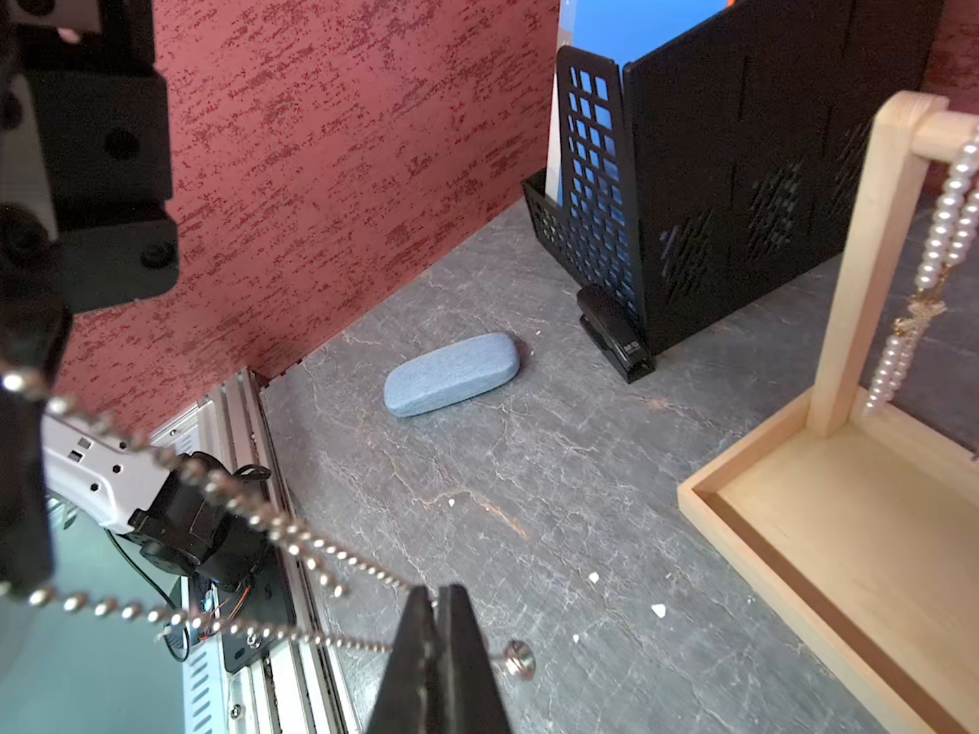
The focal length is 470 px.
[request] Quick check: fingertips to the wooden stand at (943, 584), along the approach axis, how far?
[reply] Approximately 14.1 centimetres.
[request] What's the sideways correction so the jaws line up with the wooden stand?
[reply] Right by 31.3 centimetres.
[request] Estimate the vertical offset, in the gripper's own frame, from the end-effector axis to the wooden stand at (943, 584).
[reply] Down by 16.7 centimetres.
